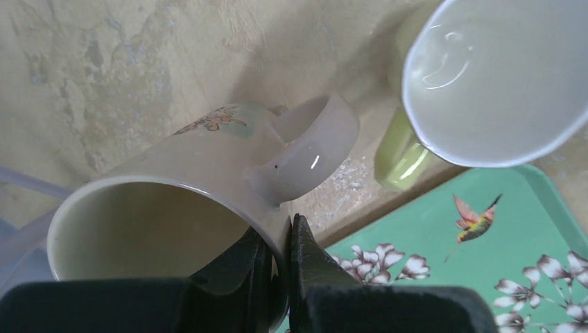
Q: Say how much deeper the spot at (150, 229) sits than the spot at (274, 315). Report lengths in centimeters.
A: 5.0 cm
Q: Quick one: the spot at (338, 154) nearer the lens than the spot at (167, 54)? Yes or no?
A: yes
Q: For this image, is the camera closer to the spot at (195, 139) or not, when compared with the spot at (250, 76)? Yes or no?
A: yes
